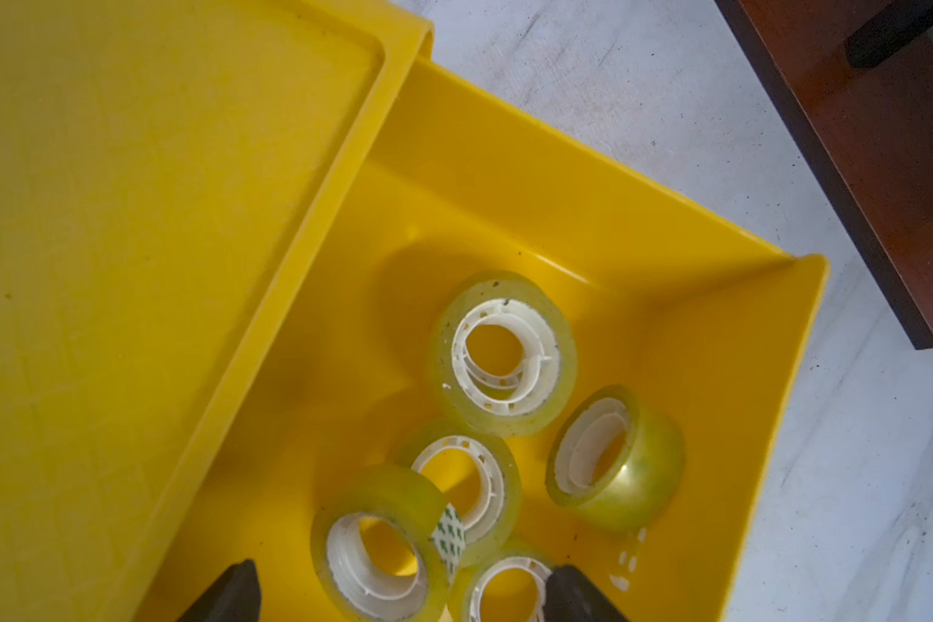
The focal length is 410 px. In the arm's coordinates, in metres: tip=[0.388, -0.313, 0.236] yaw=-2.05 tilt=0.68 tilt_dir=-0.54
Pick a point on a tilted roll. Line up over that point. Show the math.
Tilted roll: pixel (379, 552)
Where the gripper would land: (403, 560)
Error right in the image ≈ -0.008 m
Error up in the image ≈ -0.005 m
Image right, in the arm's axes = (cos(yaw), sin(yaw)) = (cos(-2.05), sin(-2.05)) = (-0.461, -0.887)
Image up, in the arm's axes = (-sin(yaw), cos(yaw)) = (0.887, -0.461)
Move = error right × image right + error up × image up = -0.008 × (-0.461, -0.887) + (-0.005) × (0.887, -0.461) = (-0.001, 0.009) m
New position = tip + move = (0.388, -0.313) + (-0.001, 0.009) = (0.387, -0.304) m
Distance to move = √((-0.001)² + 0.009²) = 0.009 m
Lined up before the move (within 0.02 m)? 0.009 < 0.02, so yes
